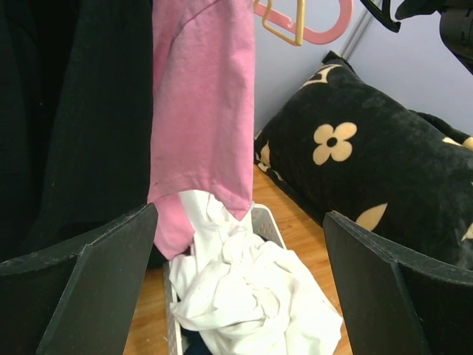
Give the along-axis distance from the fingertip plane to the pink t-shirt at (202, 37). About 167 millimeters, forward only.
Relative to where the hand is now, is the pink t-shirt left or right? Left, that's it.
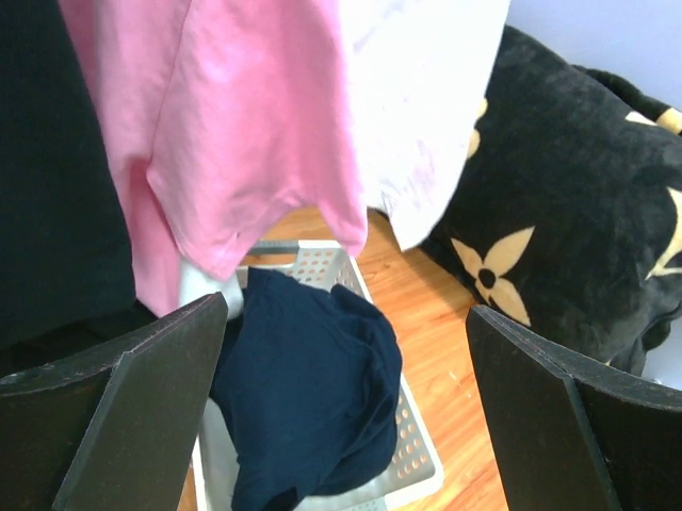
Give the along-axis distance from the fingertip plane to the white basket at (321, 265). About 254 millimeters, forward only.
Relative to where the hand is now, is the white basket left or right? Left, that's it.
